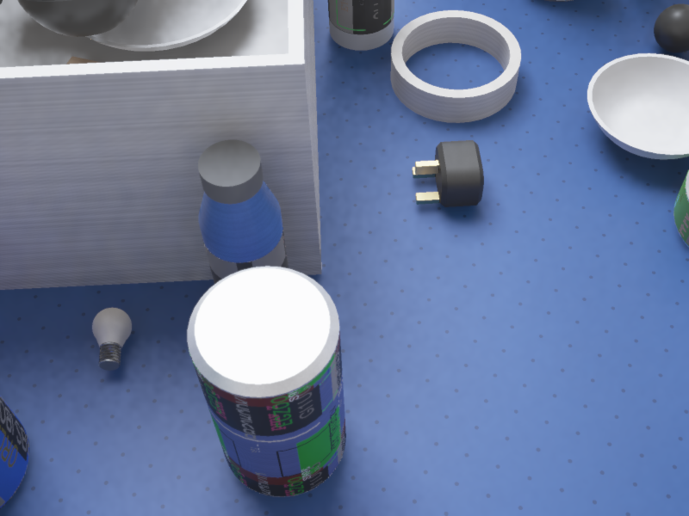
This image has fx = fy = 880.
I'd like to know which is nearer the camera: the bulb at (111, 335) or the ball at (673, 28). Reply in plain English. The bulb is in front.
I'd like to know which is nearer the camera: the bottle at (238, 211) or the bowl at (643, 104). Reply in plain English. The bottle is in front.
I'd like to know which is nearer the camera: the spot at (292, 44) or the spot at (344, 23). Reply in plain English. The spot at (292, 44) is in front.
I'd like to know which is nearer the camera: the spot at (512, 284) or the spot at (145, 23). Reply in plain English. The spot at (512, 284) is in front.
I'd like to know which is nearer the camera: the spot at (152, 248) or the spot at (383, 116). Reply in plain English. The spot at (152, 248) is in front.
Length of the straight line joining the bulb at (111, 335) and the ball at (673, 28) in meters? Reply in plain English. Somewhere around 0.438m.
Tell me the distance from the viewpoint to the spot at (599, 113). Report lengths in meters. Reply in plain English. The camera is 0.595m from the spot at (599, 113).
